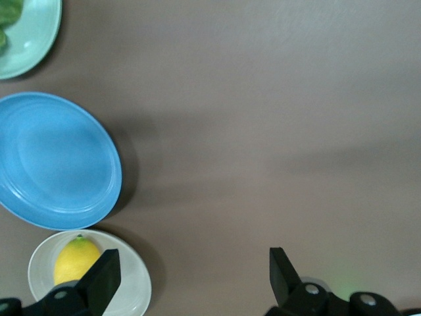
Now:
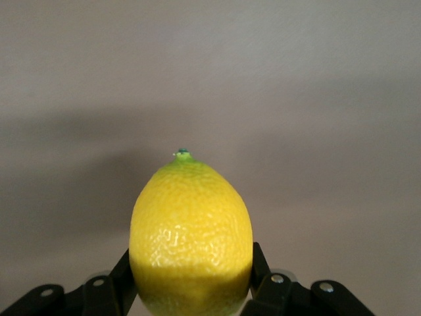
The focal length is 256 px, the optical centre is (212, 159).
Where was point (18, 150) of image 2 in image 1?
[171, 35]
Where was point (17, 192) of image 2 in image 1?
[167, 72]
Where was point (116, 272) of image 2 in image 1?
on the gripper
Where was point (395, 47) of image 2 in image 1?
out of view
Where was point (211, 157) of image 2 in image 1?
[326, 40]
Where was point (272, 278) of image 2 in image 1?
on the gripper
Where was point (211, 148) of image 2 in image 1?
[327, 31]
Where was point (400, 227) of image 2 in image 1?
out of view
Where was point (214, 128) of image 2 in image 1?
[331, 12]
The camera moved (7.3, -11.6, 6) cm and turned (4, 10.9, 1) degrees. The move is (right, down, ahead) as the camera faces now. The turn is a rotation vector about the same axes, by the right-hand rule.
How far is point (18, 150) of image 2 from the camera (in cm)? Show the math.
Match in image 1: (171, 35)
Lens distortion: small
Corrected for the turn = (171, 35) rotated by (-4, -10.9, -1) degrees = (119, 52)
Shift in x = 119 - 18 = 101 px
Pixels from centre = 119 - 212 = -93 px
Depth = (focal length * move right - pixels from centre * move ahead) / shift = (256 * 7.3 - (-93) * 6) / 101 = (1868.8 - (-558)) / 101 = 2426.8 / 101 = 24.0 cm
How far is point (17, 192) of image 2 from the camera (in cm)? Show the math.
Match in image 1: (167, 72)
Lens distortion: small
Corrected for the turn = (167, 72) rotated by (-4, -10.9, -1) degrees = (115, 89)
Shift in y = 89 - 192 = -103 px
Pixels from centre = 89 - 159 = -70 px
Depth = (focal length * move down - pixels from centre * move ahead) / shift = (256 * (-11.6) - (-70) * 6) / (-103) = (-2969.6 - (-420)) / (-103) = -2549.6 / (-103) = 24.8 cm
